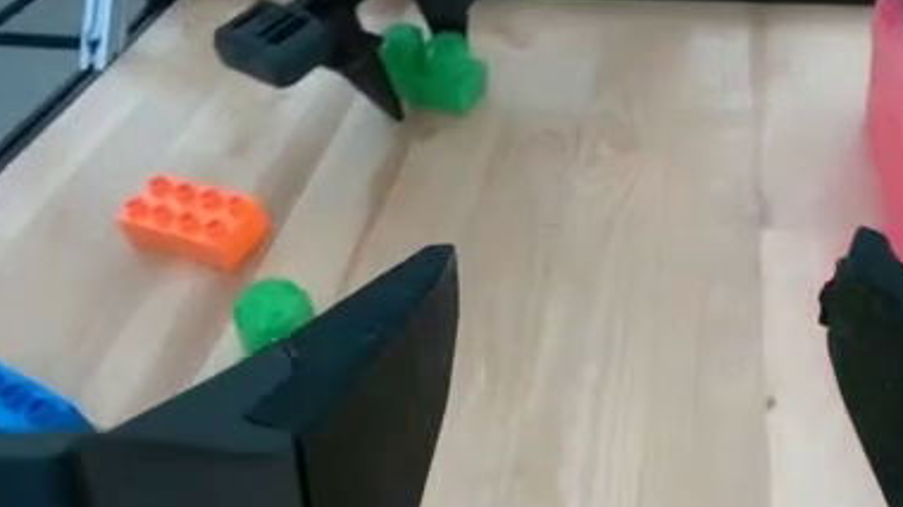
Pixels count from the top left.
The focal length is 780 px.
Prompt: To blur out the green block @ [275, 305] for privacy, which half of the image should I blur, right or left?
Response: left

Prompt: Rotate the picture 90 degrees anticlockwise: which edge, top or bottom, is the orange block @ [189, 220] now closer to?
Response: bottom

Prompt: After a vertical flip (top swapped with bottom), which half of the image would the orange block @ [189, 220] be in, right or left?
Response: left

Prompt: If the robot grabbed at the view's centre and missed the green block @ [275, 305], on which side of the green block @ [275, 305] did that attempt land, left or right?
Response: right

